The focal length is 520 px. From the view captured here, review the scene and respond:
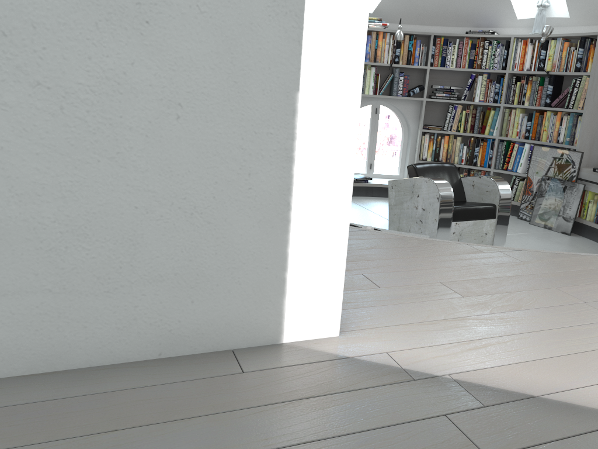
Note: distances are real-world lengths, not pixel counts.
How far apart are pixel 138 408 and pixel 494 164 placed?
5937 mm

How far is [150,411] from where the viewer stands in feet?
3.36

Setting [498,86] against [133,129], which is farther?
[498,86]

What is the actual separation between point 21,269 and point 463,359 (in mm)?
1051

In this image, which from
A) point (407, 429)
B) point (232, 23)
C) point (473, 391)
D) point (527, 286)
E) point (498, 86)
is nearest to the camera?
point (407, 429)

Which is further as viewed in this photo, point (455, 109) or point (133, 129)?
point (455, 109)

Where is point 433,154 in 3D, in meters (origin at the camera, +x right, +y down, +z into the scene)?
(1.69, -0.69, 6.54)

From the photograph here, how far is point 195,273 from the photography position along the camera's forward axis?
1.20m

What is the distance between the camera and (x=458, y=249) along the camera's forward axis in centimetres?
224

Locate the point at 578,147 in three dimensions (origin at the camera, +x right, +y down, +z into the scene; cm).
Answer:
(293, -64, 544)

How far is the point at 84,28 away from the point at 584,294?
1.75 m

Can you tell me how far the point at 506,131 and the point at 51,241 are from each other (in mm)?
5970

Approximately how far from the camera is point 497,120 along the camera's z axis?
617cm

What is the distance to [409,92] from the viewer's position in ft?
21.1

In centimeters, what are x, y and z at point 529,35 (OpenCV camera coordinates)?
(257, -193, 577)

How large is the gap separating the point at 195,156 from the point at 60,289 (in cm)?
40

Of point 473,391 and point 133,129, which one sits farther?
point 473,391

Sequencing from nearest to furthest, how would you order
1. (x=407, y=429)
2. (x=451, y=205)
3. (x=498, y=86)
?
(x=407, y=429), (x=451, y=205), (x=498, y=86)

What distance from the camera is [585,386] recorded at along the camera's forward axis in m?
1.23

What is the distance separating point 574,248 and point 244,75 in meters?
4.74

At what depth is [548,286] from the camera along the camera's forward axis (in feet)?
6.16

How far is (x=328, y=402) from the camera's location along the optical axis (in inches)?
43.1

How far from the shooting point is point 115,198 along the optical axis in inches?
43.2
